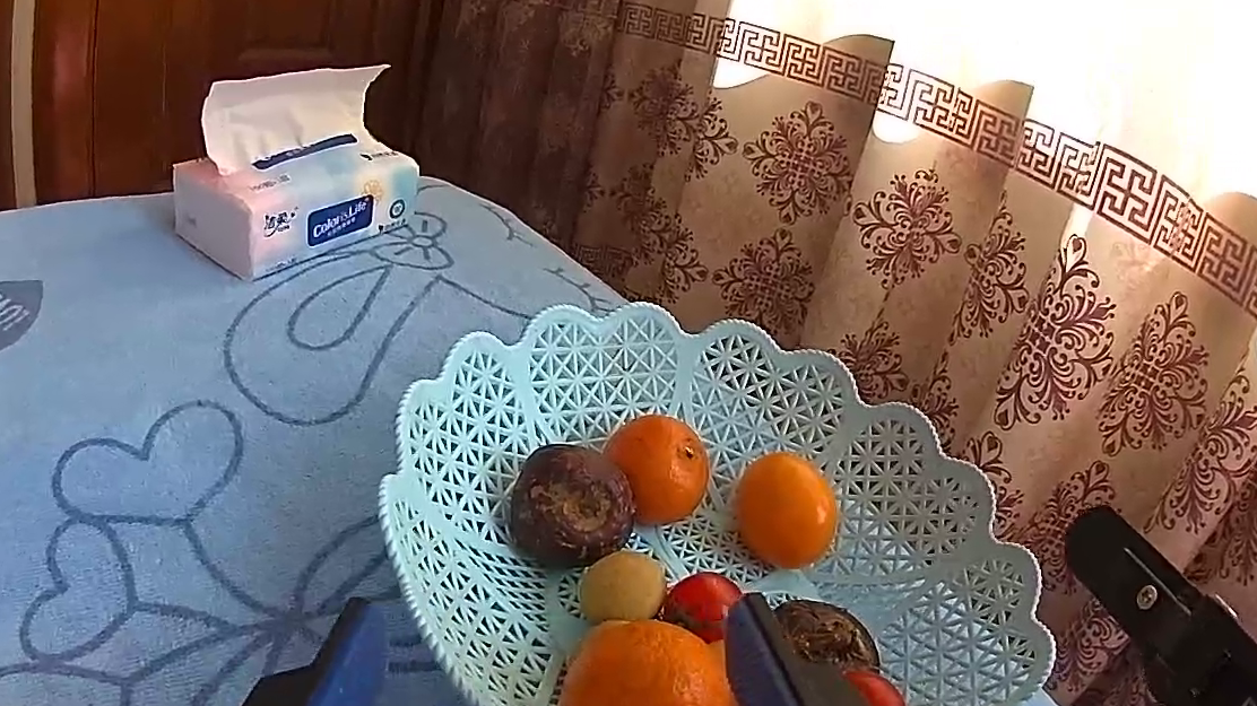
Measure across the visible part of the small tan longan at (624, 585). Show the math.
Physical size: about 2.6 cm
Endpoints: (579, 590), (666, 582)
Apparent size = sqrt((666 - 579)^2 + (590 - 582)^2) = 87 px
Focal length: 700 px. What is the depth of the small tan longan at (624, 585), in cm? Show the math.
Depth = focal length * physical size / apparent size = 700 * 2.6 / 87 = 20.9 cm
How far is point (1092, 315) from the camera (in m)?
0.36
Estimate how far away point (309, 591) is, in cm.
20.0
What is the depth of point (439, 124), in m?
1.06
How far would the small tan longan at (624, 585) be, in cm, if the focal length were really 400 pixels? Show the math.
Depth = focal length * physical size / apparent size = 400 * 2.6 / 87 = 12.0 cm
